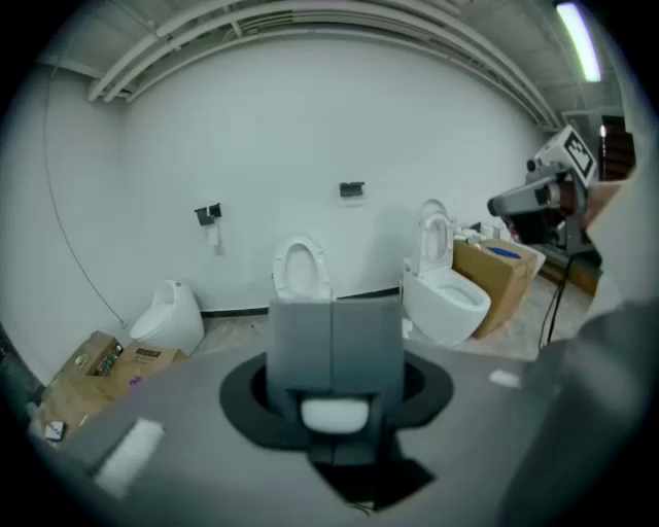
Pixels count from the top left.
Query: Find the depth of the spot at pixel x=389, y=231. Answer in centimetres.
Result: around 126.8 cm
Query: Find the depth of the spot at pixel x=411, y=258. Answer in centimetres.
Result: around 115.0 cm
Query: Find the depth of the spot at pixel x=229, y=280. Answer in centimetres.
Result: around 124.5 cm
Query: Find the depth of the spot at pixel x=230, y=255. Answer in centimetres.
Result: around 116.5 cm
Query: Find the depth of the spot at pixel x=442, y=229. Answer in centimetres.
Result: around 99.7 cm
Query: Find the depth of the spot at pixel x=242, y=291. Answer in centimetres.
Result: around 130.3 cm
